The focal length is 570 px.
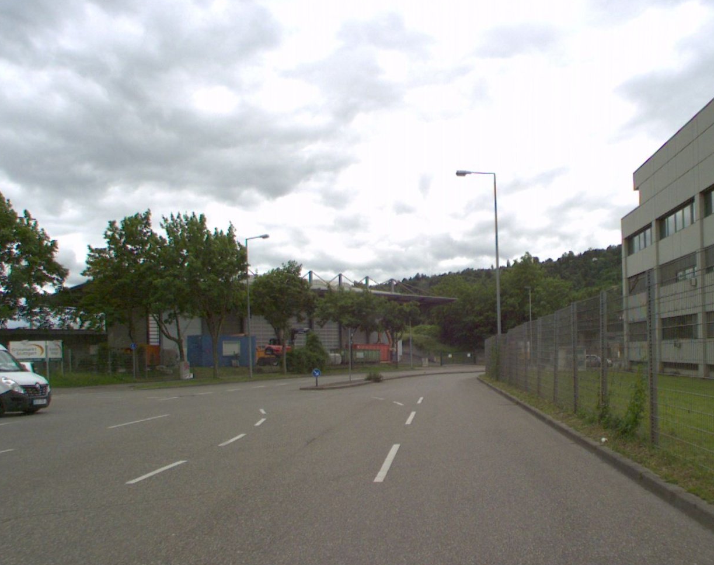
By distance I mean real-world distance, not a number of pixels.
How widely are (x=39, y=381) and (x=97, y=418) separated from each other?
4284mm

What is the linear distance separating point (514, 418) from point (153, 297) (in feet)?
112

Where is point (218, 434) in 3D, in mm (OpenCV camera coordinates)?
(-2693, 3025, 11497)

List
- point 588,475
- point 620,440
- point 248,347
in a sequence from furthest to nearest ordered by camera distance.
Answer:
point 248,347 > point 620,440 > point 588,475

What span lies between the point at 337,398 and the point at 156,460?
1258 centimetres

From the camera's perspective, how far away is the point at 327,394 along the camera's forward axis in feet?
79.1

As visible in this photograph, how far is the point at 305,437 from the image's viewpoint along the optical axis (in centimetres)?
1068

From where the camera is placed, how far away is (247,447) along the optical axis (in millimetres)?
9666

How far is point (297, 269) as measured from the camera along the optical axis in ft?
170

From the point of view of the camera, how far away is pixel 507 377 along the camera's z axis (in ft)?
79.5

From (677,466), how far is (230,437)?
25.9 feet

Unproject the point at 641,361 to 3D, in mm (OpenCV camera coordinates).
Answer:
(4214, 1122, 7762)

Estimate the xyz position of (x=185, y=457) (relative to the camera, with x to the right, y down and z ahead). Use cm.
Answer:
(-257, 268, 892)

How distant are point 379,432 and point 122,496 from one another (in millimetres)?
5621

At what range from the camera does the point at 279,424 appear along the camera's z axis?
13.0m

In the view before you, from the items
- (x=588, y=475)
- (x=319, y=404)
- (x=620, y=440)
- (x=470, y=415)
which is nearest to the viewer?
(x=588, y=475)

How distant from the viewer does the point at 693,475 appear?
17.9 feet

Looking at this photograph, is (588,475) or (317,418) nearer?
(588,475)

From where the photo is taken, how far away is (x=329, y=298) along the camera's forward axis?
61.9 m

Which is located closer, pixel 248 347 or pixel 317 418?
pixel 317 418

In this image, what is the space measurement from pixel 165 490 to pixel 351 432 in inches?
202

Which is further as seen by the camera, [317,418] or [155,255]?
[155,255]

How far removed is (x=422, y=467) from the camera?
753 centimetres
